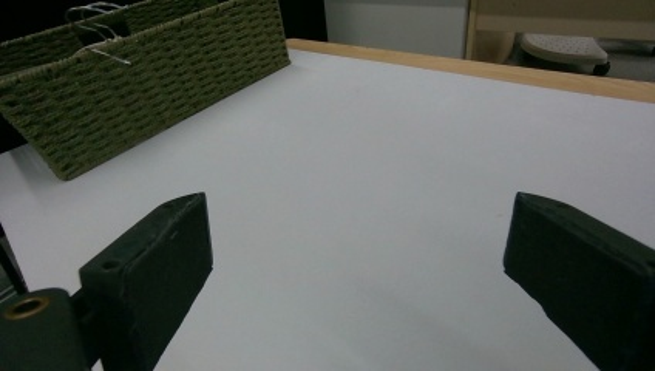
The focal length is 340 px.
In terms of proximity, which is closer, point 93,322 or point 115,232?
point 93,322

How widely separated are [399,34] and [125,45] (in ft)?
4.733

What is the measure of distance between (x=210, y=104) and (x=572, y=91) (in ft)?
1.549

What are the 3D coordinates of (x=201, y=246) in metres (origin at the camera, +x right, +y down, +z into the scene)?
(-0.032, 0.016, 0.085)

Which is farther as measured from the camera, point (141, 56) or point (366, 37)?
point (366, 37)

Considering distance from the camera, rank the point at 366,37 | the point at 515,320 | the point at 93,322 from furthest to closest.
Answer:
the point at 366,37 → the point at 515,320 → the point at 93,322

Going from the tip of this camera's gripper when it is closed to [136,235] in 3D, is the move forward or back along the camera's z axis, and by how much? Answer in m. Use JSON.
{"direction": "back", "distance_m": 0.044}

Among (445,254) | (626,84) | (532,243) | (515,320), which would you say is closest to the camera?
(532,243)

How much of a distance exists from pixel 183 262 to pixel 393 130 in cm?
31.9

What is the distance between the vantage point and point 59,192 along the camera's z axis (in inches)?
14.96

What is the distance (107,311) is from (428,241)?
21.9cm

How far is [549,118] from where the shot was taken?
13.30 inches

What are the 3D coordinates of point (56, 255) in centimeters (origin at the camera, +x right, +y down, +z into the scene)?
(-24.4, 6.4, 30.1)

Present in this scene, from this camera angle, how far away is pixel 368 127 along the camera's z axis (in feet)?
1.252

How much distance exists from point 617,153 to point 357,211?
0.226 m

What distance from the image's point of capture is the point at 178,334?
0.723 feet

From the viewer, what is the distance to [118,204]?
345mm

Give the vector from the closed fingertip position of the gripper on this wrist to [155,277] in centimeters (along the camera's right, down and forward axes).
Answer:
(-4.3, 1.2, -4.6)

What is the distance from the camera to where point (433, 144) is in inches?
13.23

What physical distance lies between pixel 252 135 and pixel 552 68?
179.0 cm

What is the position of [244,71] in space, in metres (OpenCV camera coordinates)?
(-0.126, -0.174, 0.515)

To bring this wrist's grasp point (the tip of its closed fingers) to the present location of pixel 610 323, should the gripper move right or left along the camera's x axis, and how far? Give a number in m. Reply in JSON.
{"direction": "right", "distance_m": 0.050}

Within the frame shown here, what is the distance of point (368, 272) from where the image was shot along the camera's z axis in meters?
0.234

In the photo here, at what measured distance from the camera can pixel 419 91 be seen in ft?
1.398

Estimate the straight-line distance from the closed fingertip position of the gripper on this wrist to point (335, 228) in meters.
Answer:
0.162

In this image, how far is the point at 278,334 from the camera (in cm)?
21.0

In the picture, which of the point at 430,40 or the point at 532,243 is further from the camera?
the point at 430,40
